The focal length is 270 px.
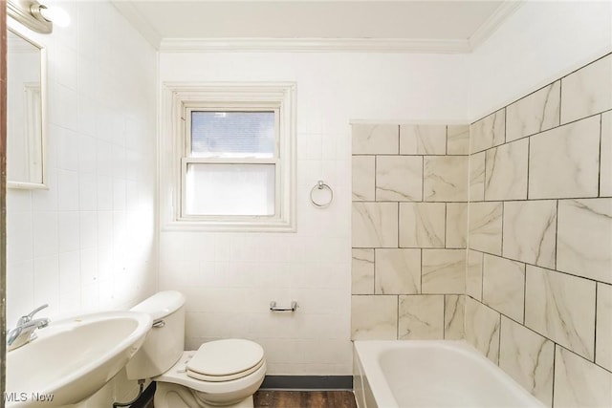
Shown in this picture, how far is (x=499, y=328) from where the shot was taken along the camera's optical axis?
4.86ft

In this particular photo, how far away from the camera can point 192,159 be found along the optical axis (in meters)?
1.90

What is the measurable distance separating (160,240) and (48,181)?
85 centimetres

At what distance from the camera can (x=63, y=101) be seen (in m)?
1.13

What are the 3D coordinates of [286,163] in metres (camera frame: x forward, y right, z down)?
(1.85, -0.13, -0.28)

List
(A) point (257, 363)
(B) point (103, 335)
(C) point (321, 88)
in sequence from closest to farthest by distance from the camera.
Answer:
(B) point (103, 335) < (A) point (257, 363) < (C) point (321, 88)

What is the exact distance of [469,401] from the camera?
60.6 inches

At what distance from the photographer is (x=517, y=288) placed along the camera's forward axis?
4.46ft

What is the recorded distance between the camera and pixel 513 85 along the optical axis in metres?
1.42

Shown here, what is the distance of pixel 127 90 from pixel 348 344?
6.82 feet

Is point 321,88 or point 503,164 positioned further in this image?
point 321,88

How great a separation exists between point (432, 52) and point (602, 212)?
4.39 feet

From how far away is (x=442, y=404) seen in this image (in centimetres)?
158

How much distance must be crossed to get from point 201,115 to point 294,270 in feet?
4.26

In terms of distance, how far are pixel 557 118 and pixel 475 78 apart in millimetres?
736

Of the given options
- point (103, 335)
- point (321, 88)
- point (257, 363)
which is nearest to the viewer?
point (103, 335)

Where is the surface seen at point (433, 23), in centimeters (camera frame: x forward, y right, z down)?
(159, 75, -107)

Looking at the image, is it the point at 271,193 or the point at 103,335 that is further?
the point at 271,193

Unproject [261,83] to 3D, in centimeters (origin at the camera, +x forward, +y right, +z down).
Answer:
(181, -30, -81)

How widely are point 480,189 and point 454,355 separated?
3.46 feet

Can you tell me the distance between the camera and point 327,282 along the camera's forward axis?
1.82 meters

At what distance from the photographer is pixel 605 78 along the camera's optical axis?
3.15ft
